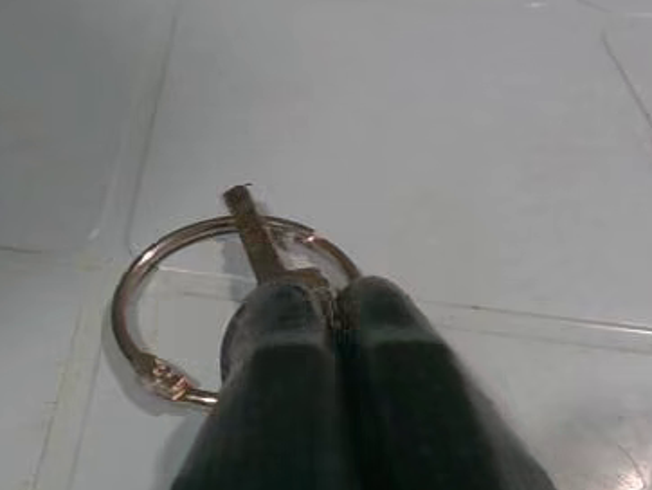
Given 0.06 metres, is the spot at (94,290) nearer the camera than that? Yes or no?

no

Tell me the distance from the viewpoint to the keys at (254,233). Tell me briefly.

0.130 metres from the camera.

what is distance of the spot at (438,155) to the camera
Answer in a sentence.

It's 0.153 metres away.

